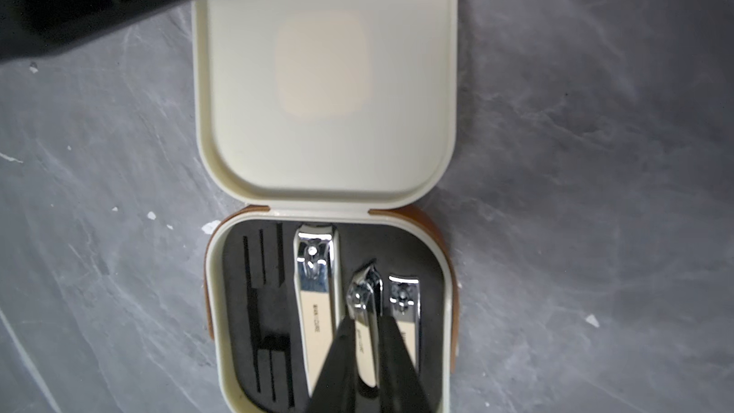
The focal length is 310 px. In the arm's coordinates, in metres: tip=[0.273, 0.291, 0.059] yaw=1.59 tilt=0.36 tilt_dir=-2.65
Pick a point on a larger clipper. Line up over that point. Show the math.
Larger clipper: at (316, 286)
Where the gripper would land: (366, 280)
Gap right in the image ≈ -0.021 m
Gap up in the image ≈ -0.003 m
Image right, in the arm's axes = (cos(yaw), sin(yaw)) = (cos(1.59), sin(1.59)) = (-0.019, 1.000)
Image up, in the arm's axes = (-sin(yaw), cos(yaw)) = (-1.000, -0.019)
Move = gap right * image right + gap up * image up = -0.021 * (-0.019, 1.000) + (-0.003) * (-1.000, -0.019) = (0.003, -0.021) m
Target = tip + move = (0.273, 0.291) + (0.003, -0.021) = (0.276, 0.270) m
Length of the move = sqrt(0.003^2 + (-0.021)^2) = 0.021 m
Lined up to begin with (within 0.02 m)? 0.021 >= 0.02, so no
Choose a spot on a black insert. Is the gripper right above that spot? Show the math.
Black insert: at (267, 309)
Where the gripper would land: (366, 280)
Gap right in the image ≈ -0.046 m
Gap up in the image ≈ -0.019 m
Image right, in the arm's axes = (cos(yaw), sin(yaw)) = (cos(1.59), sin(1.59)) = (-0.019, 1.000)
Image up, in the arm's axes = (-sin(yaw), cos(yaw)) = (-1.000, -0.019)
Move = gap right * image right + gap up * image up = -0.046 * (-0.019, 1.000) + (-0.019) * (-1.000, -0.019) = (0.020, -0.046) m
Target = tip + move = (0.273, 0.291) + (0.020, -0.046) = (0.293, 0.245) m
Length of the move = sqrt(0.020^2 + (-0.046)^2) = 0.050 m
Lined up (within 0.02 m)? 0.050 >= 0.02, so no
